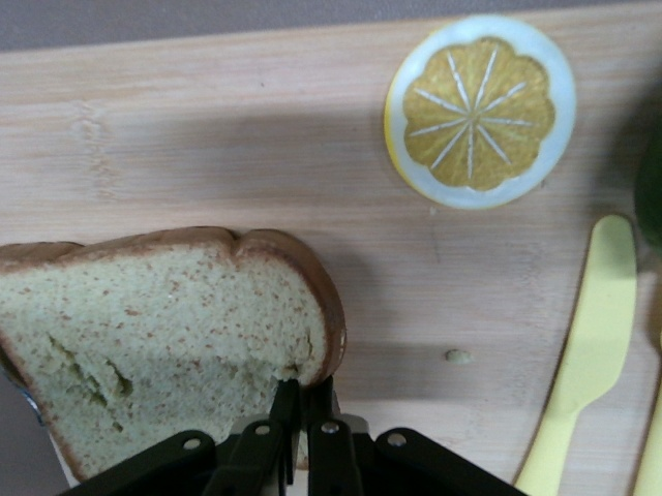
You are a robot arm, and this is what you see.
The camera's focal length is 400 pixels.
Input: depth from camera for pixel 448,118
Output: 5.0 inches.
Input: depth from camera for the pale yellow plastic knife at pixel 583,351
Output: 6.0 inches.
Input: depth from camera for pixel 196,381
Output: 6.1 inches.
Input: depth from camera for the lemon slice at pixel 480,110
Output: 4.9 inches.
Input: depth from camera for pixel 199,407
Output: 6.3 inches.
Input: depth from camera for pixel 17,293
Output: 5.9 inches.
